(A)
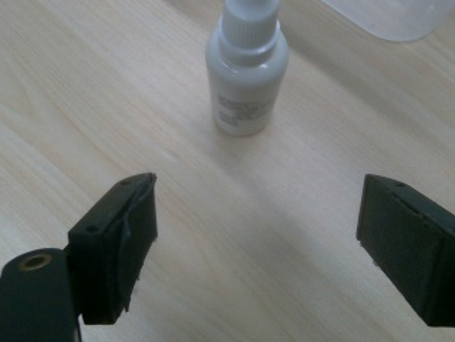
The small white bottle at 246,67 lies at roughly 105 millimeters from the camera.
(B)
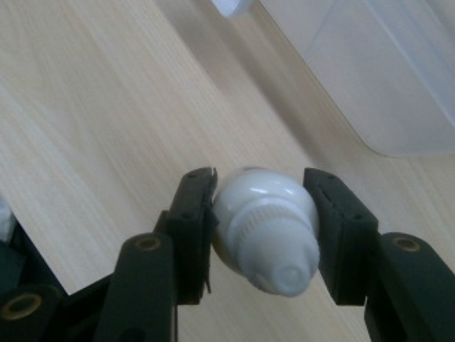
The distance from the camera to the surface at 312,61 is 193 millimeters.
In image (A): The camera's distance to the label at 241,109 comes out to 126 millimeters.
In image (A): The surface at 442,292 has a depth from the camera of 68 millimeters.
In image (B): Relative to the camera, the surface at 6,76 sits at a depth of 205 millimeters.
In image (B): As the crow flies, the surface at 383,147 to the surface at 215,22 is 133 millimeters.
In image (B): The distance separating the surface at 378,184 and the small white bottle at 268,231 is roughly 158 millimeters.
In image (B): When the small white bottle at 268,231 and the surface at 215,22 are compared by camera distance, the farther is the surface at 215,22.
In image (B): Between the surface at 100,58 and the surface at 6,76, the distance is 64 millimeters.
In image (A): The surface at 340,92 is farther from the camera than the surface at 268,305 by 23 millimeters.
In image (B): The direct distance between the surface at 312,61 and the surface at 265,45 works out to 33 millimeters.
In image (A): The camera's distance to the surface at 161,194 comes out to 150 millimeters.
